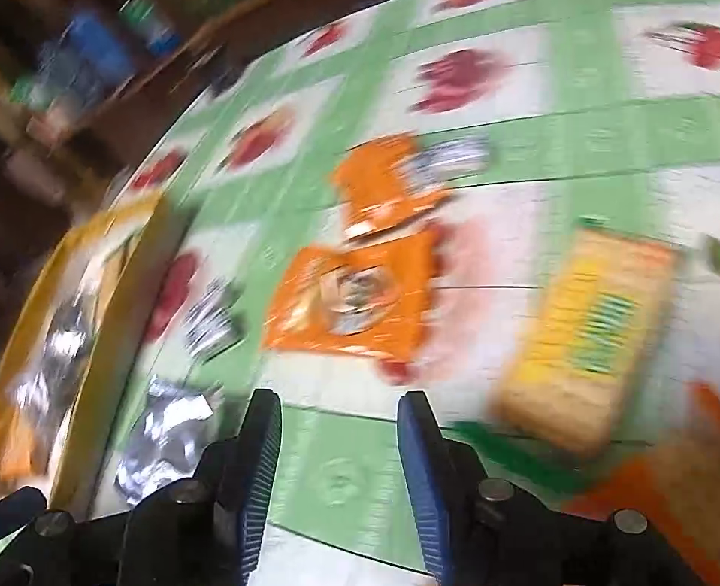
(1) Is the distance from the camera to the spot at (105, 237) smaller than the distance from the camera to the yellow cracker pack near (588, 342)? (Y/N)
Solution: N
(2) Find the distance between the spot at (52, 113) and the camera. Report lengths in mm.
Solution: 1595 mm
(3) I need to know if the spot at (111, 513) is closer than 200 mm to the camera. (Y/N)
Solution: N
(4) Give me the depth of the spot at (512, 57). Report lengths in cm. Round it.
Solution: 31 cm
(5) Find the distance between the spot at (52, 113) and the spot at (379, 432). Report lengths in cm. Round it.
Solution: 212 cm
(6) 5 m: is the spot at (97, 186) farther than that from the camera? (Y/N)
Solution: N
